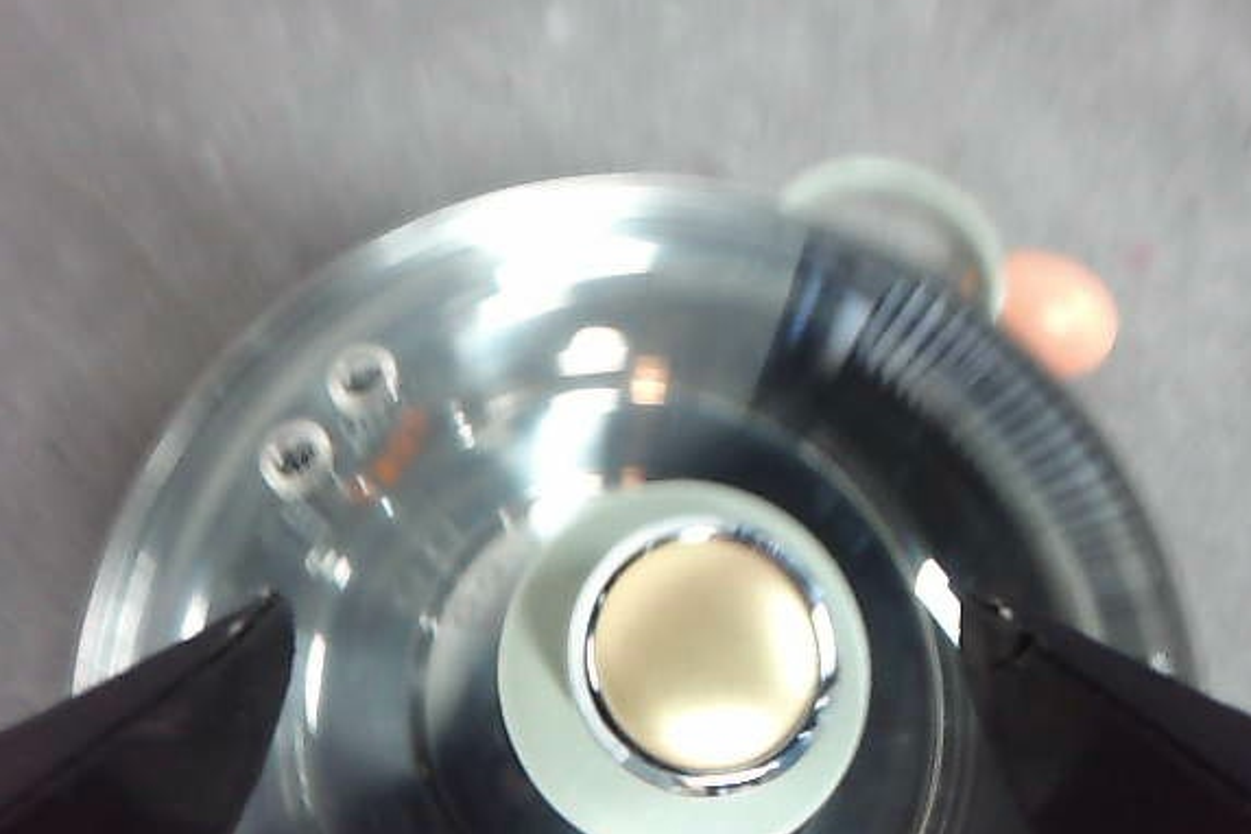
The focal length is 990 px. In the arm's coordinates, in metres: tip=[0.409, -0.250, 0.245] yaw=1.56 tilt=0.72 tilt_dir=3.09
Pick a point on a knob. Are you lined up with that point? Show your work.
Knob: at (688, 666)
Going straight down, the gripper lands at: (619, 660)
Error right in the image ≈ 0.012 m
Error up in the image ≈ -0.002 m
Image right, in the arm's axes = (cos(yaw), sin(yaw)) = (cos(1.56), sin(1.56)) = (0.011, 1.000)
Image up, in the arm's axes = (-sin(yaw), cos(yaw)) = (-1.000, 0.011)
Move = error right × image right + error up × image up = 0.012 × (0.011, 1.000) + (-0.002) × (-1.000, 0.011) = (0.002, 0.012) m
Target = tip + move = (0.409, -0.250) + (0.002, 0.012) = (0.411, -0.238) m
Length of the move = √(0.002² + 0.012²) = 0.012 m
Lined up (within 0.02 m)? 0.012 < 0.02, so yes
